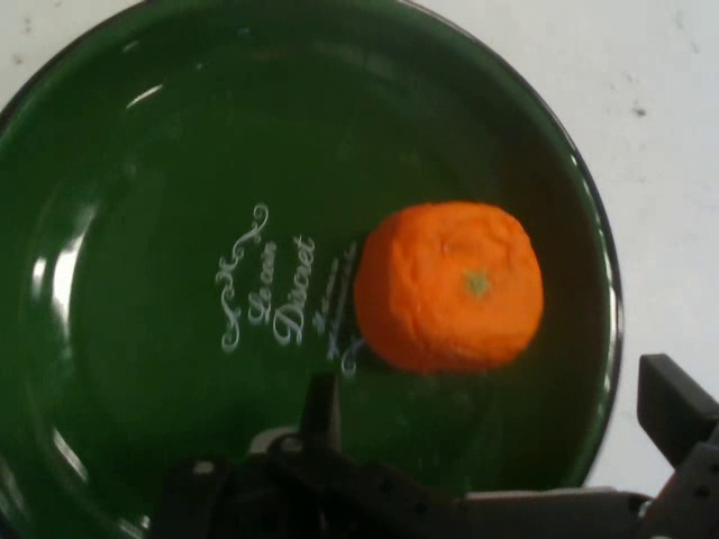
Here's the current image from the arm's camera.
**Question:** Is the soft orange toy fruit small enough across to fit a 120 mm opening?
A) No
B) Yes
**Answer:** B

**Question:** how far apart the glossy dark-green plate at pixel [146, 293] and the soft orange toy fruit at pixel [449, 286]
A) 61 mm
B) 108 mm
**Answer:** B

